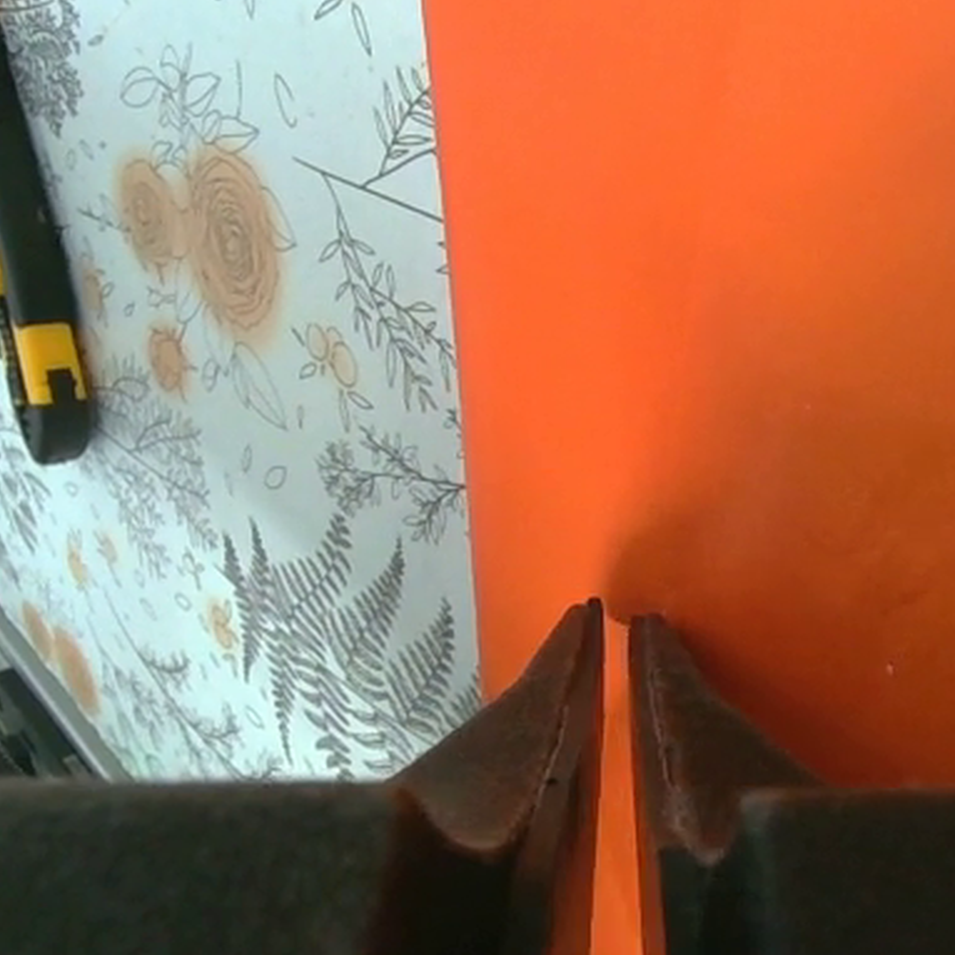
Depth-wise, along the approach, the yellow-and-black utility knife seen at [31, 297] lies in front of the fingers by 152 mm.
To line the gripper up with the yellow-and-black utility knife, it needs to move 177 mm left.
